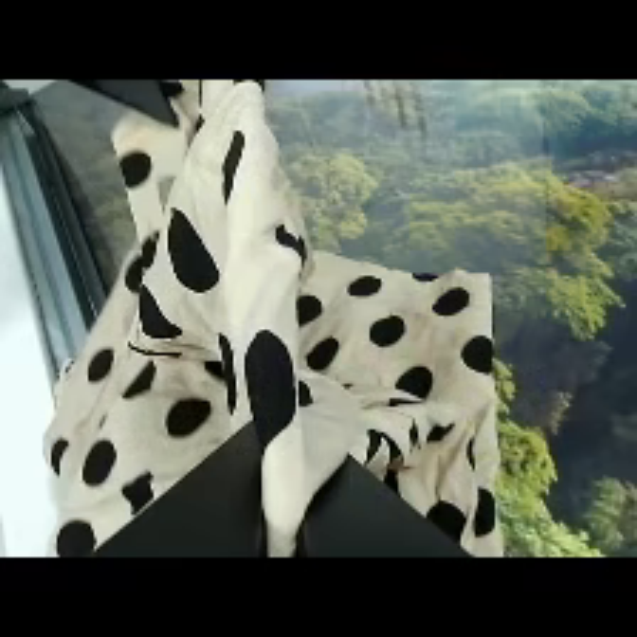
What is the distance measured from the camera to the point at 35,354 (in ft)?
1.956
